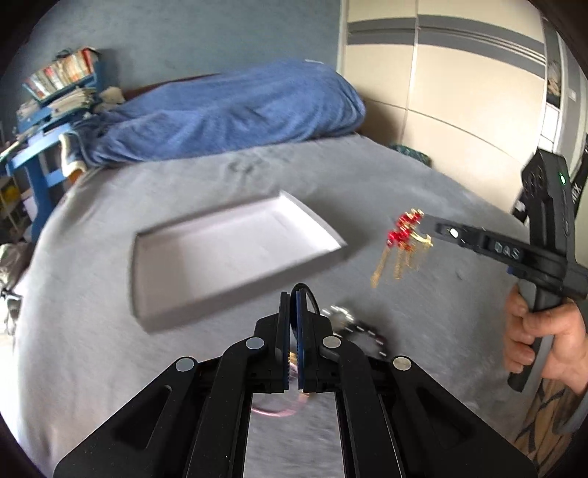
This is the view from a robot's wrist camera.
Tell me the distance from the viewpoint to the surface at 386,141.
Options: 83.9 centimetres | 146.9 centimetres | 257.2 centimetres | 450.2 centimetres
146.9 centimetres
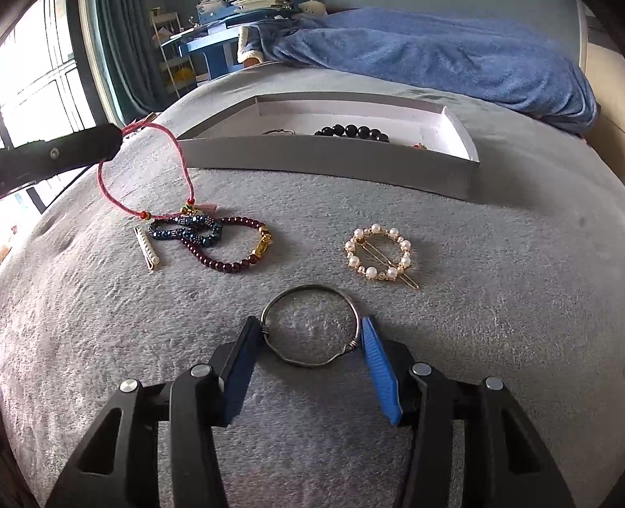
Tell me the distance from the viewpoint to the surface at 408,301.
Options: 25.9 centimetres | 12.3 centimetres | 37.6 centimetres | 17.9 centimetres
12.3 centimetres
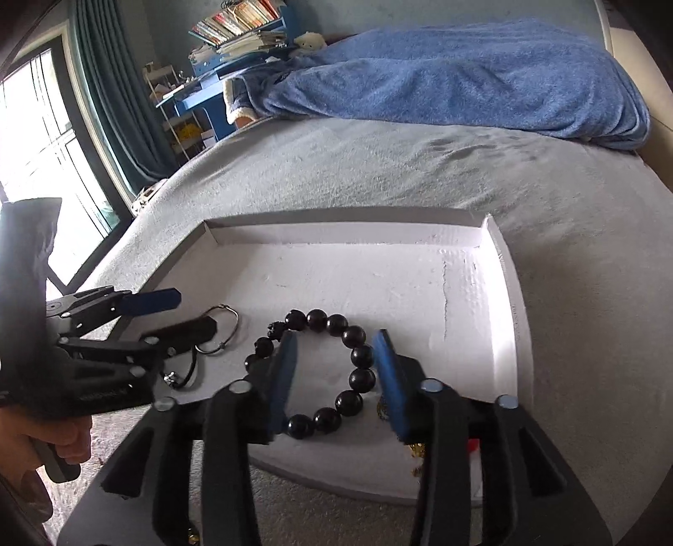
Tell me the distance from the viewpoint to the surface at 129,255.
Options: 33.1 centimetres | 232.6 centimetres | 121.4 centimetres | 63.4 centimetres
33.1 centimetres
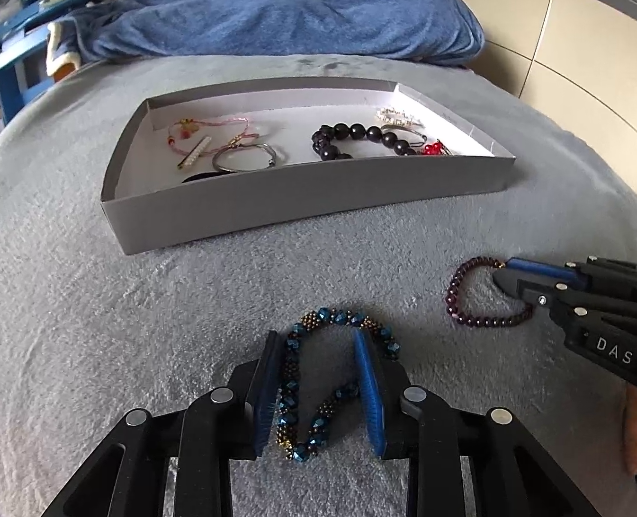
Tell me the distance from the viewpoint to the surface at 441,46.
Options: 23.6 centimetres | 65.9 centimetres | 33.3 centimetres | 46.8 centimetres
65.9 centimetres
